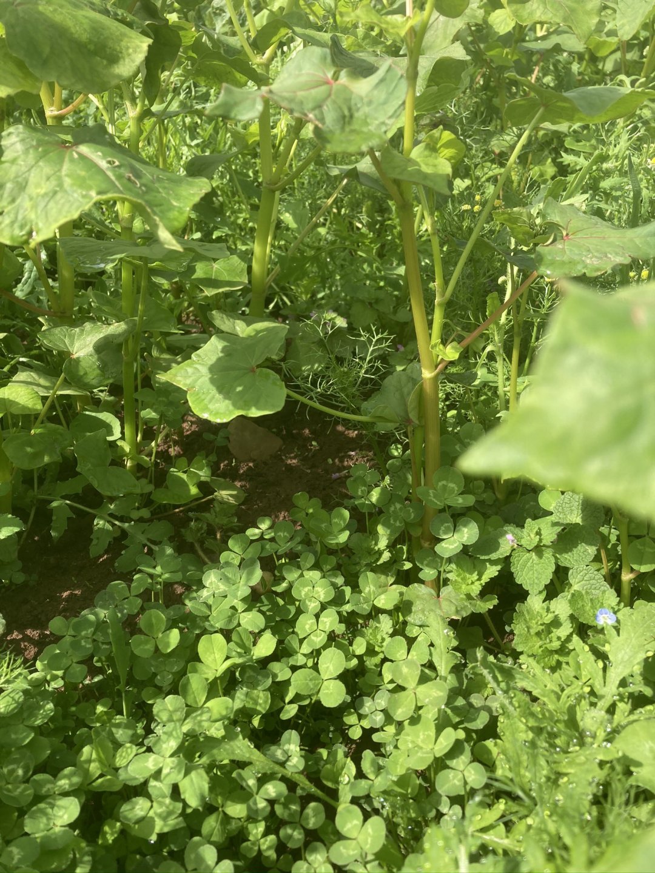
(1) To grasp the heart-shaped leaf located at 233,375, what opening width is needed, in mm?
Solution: Roughly 67 millimeters.
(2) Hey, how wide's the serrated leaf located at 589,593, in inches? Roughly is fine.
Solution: It's about 1 inch across.
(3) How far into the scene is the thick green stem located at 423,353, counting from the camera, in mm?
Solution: Looks like 679 millimeters.
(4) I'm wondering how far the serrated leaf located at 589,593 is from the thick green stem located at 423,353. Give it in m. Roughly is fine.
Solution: That's roughly 0.18 meters.
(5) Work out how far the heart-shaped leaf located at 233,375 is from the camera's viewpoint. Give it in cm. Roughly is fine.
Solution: Approximately 68 centimeters.
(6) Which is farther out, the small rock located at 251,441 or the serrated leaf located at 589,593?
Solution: My answer is the small rock.
